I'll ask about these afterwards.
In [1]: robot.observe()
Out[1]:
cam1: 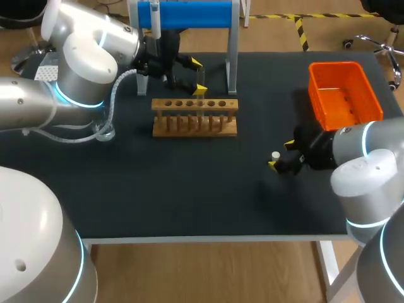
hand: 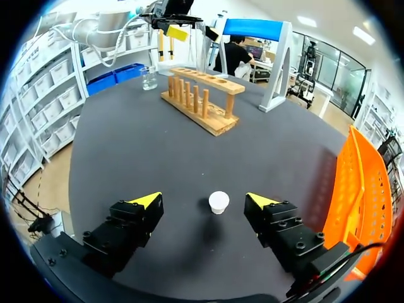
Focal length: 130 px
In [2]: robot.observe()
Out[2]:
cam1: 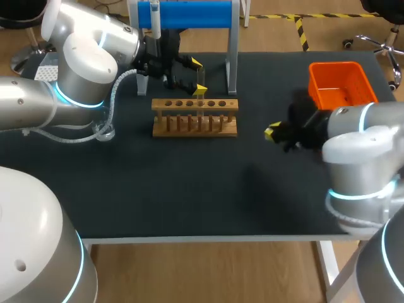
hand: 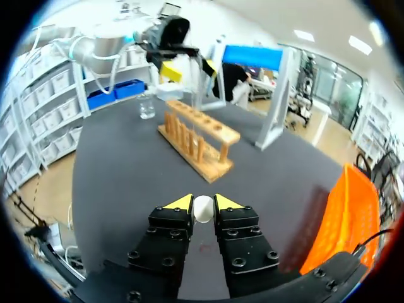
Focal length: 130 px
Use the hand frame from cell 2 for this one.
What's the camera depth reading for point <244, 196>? It's roughly 22.9 cm from the lens.
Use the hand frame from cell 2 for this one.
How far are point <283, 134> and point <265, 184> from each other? My estimate is 25.4 cm.
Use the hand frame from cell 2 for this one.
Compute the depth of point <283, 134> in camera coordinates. The depth is 41.2 cm.
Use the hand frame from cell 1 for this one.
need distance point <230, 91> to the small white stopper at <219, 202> They're about 17.1 cm apart.
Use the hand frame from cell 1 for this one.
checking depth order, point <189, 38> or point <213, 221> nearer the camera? point <213, 221>
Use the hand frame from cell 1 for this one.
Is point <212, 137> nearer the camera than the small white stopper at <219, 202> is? no
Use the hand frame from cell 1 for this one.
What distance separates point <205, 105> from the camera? Close to 24.2 cm.
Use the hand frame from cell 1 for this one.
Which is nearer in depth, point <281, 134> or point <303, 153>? Closer: point <303, 153>
